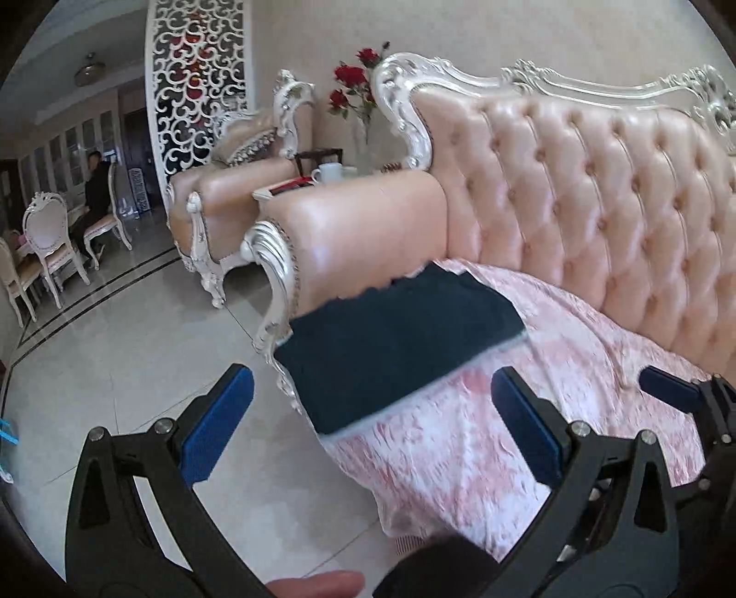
How far into the scene is the spot at column 468, row 219, counting from the camera, in millimetres?
719mm.
How much distance separates the camera from the spot at column 568, row 89, in millimetres?
504mm.
Which is more close to camera, the spot at column 453, row 170 or the spot at column 294, row 209?
The spot at column 294, row 209.
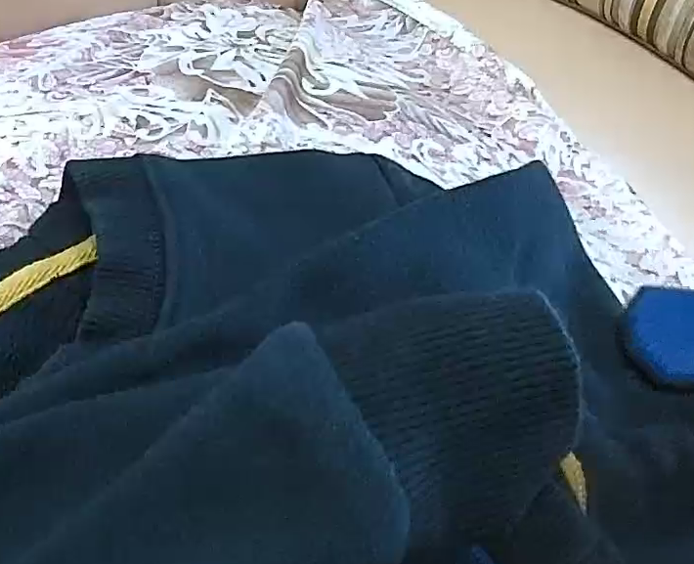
How far into the scene is the spot at column 56, row 201, counting from the camera, in millimetres?
173mm.
How much distance separates the camera from the spot at column 140, row 84, in millimetres?
259mm.
Which is more close to camera, the spot at column 543, row 142 or the spot at column 142, row 522?
The spot at column 142, row 522.
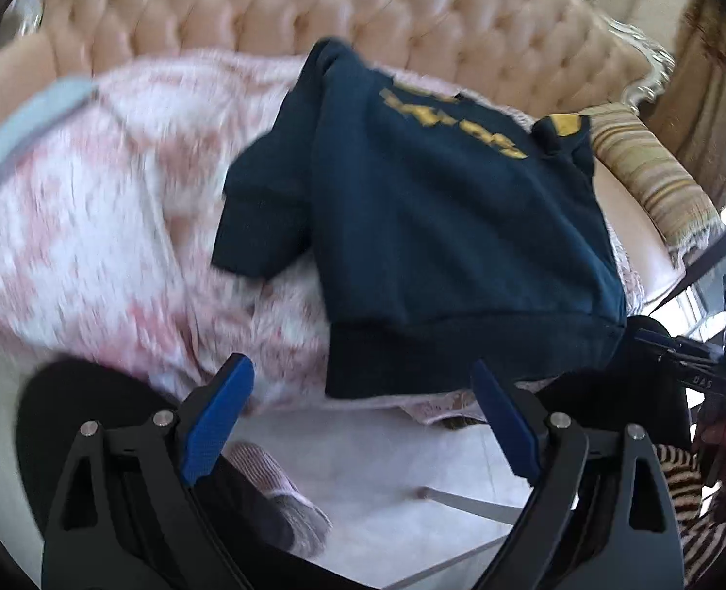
How far into the scene is the spot at column 266, row 154, counting from the camera, in millimetres?
170mm.
How much distance separates the camera from the spot at column 278, row 387, in millimetres?
164mm.
Which is more close to camera, the spot at column 211, row 317 or the spot at column 588, row 146?
The spot at column 211, row 317.
